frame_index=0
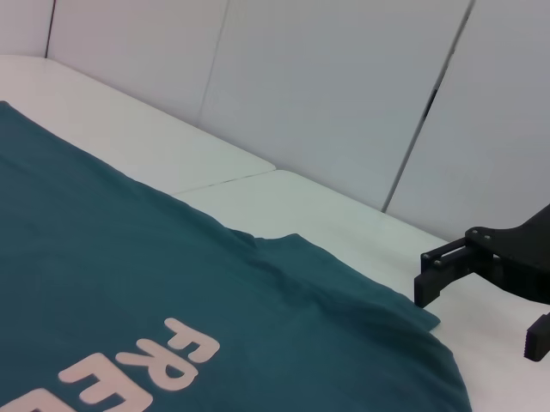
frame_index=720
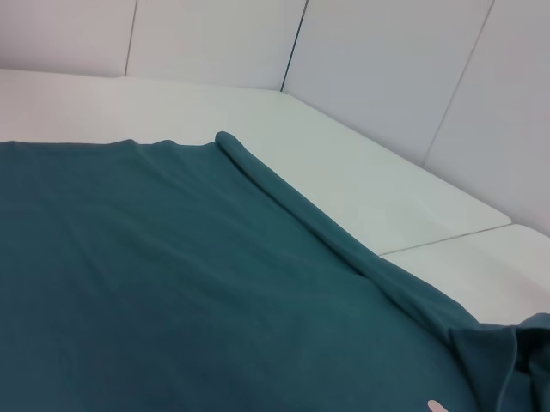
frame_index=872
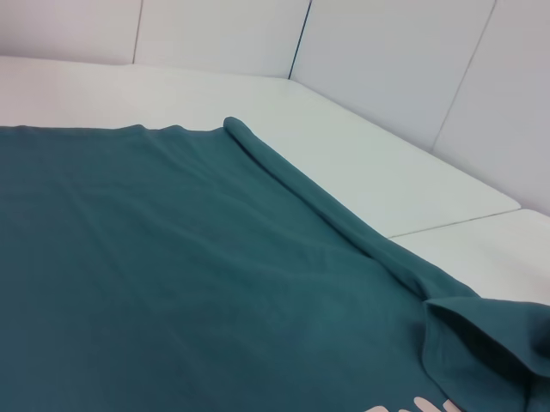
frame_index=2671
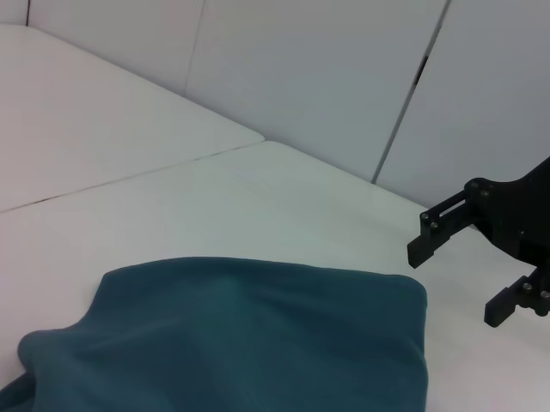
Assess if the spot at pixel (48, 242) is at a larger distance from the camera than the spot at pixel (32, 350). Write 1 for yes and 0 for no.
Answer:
1
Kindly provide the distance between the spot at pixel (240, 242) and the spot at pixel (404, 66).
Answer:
40.8 centimeters
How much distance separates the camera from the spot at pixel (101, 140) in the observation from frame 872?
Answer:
59.7 centimeters
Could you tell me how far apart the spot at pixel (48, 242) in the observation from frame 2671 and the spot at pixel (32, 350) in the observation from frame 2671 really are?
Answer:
13.0 centimeters
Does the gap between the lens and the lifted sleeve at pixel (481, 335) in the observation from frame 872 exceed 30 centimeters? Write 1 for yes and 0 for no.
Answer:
1
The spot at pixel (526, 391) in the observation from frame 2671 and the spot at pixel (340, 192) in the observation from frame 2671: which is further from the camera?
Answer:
The spot at pixel (340, 192) in the observation from frame 2671
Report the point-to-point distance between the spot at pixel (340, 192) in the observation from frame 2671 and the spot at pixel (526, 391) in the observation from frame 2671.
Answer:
36.7 centimeters
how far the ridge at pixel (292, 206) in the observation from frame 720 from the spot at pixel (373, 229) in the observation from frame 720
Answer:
10.4 centimeters
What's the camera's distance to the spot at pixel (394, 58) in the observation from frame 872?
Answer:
97.9 centimeters
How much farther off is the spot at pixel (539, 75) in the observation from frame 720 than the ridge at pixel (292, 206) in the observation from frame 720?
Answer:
17.5 centimeters
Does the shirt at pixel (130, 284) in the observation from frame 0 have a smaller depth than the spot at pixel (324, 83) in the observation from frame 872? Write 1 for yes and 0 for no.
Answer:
1
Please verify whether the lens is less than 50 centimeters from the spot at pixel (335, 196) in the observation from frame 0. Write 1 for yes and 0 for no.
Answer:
0
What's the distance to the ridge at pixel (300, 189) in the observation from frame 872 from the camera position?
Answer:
62.5 centimeters
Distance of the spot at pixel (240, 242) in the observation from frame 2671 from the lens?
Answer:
52.1 centimeters
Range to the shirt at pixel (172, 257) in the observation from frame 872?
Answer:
42.8 centimeters
